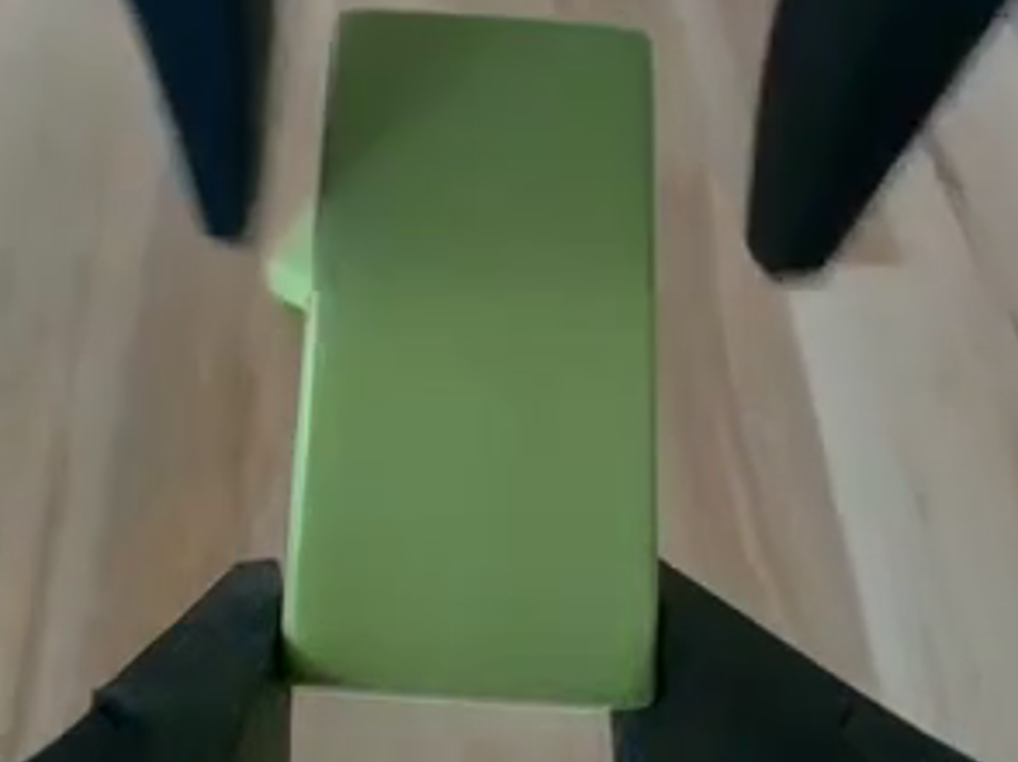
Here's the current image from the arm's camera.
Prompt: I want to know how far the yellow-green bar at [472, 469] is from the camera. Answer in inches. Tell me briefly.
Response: Maybe 3.5 inches.

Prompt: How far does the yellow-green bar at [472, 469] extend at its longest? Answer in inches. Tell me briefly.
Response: Roughly 2.3 inches.

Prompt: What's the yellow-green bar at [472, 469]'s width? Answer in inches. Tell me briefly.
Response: The yellow-green bar at [472, 469]: about 1.1 inches.

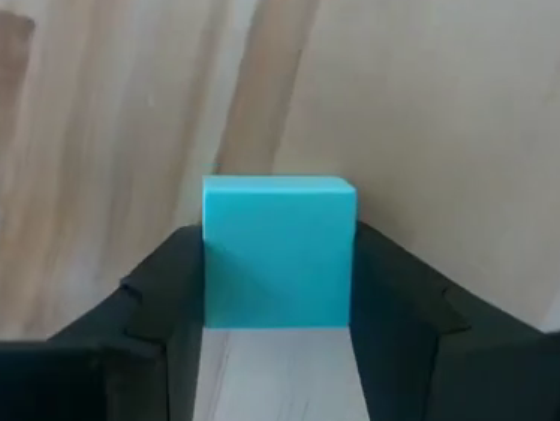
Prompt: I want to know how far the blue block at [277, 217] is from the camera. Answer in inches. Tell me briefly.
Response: Maybe 3.5 inches.

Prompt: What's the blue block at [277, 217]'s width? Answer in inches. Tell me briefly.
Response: The blue block at [277, 217]: about 1.1 inches.

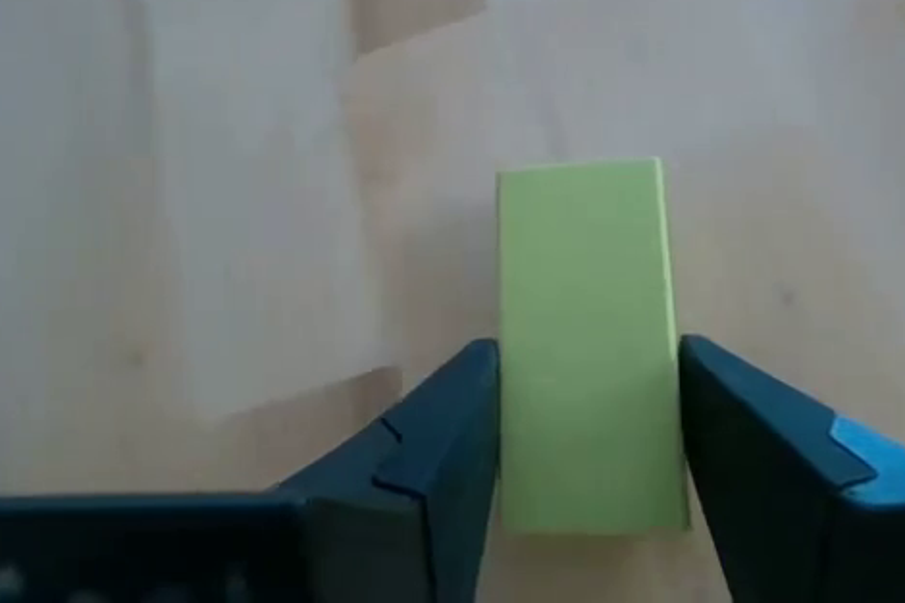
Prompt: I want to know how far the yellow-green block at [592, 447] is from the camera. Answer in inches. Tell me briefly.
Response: Maybe 3.6 inches.

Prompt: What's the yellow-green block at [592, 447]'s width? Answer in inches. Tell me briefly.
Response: The yellow-green block at [592, 447]: about 1.0 inches.

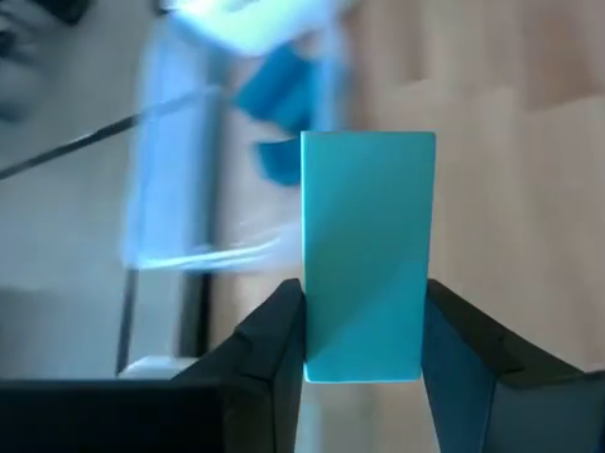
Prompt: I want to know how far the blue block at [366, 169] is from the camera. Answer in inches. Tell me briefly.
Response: Maybe 3.5 inches.

